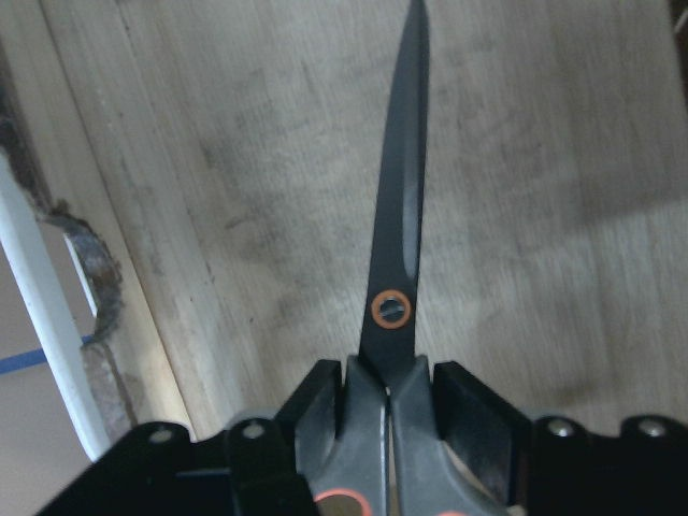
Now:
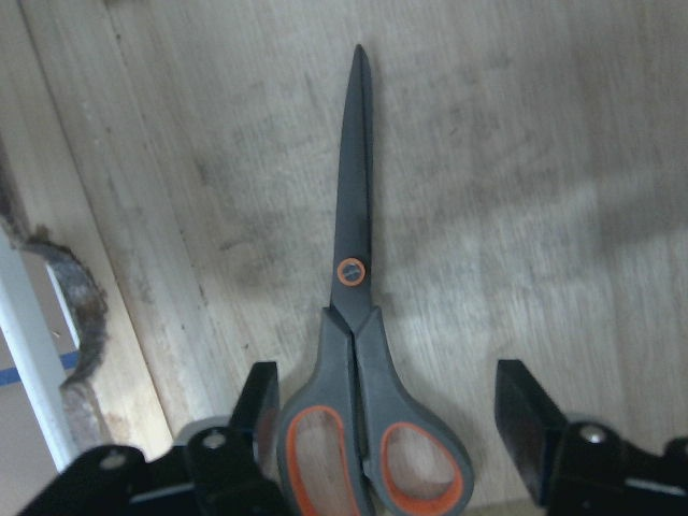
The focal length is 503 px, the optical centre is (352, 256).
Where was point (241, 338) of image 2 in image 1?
[246, 311]
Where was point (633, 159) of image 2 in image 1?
[611, 134]
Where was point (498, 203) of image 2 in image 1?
[485, 179]
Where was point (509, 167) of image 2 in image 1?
[494, 144]
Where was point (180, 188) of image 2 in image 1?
[186, 171]
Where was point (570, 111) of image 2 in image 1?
[550, 90]
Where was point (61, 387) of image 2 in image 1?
[82, 348]
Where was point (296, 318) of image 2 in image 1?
[297, 292]
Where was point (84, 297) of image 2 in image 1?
[100, 267]
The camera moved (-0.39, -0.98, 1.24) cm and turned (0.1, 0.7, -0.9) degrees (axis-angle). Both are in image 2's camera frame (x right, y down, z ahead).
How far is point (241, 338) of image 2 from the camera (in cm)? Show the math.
In image 1: (246, 311)
Lens distortion: small
Without the rotation = (246, 311) rotated by (-0.1, -0.7, 0.9) degrees = (239, 310)
Parallax in y = 310 − 338 = -28 px
Pixels from centre = 310 − 256 = 54 px
Depth = (focal length × move down − pixels from centre × move ahead) / parallax = (503 × (-0.98) − 54 × 1.24) / (-28) = (-492.94 − 66.96) / (-28) = -559.9 / (-28) = 20.0 cm
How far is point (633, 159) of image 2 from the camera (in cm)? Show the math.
In image 1: (611, 134)
Lens distortion: small
Without the rotation = (611, 134) rotated by (-0.1, -0.7, 0.9) degrees = (605, 140)
Parallax in x = 605 − 633 = -28 px
Pixels from centre = 605 − 352 = 253 px
Depth = (focal length × move right − pixels from centre × move ahead) / parallax = (503 × (-0.39) − 253 × 1.24) / (-28) = (-196.17 − 313.72) / (-28) = -509.89 / (-28) = 18.2 cm
